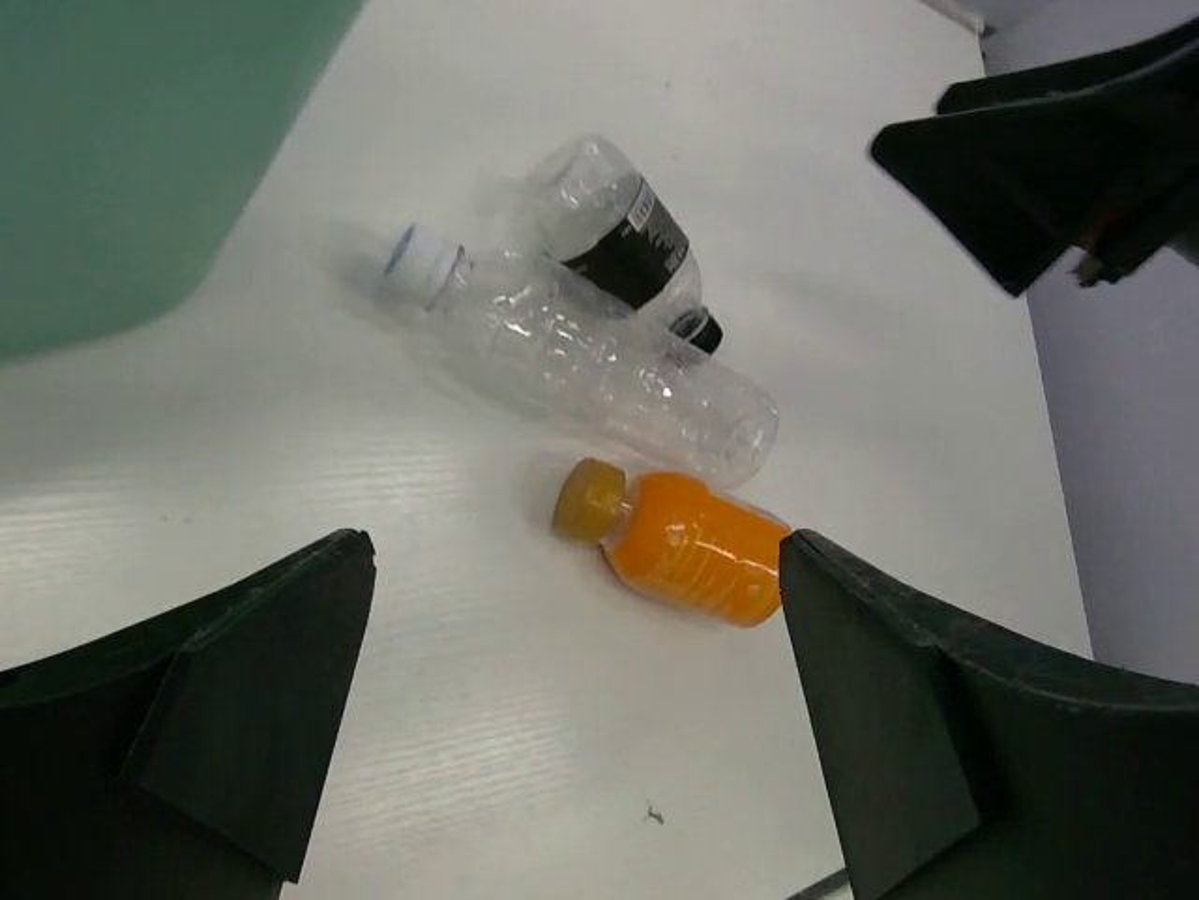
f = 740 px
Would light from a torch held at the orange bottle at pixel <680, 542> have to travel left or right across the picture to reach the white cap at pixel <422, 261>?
Left.
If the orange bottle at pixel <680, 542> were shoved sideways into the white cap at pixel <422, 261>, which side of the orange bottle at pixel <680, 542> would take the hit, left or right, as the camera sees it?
Left.
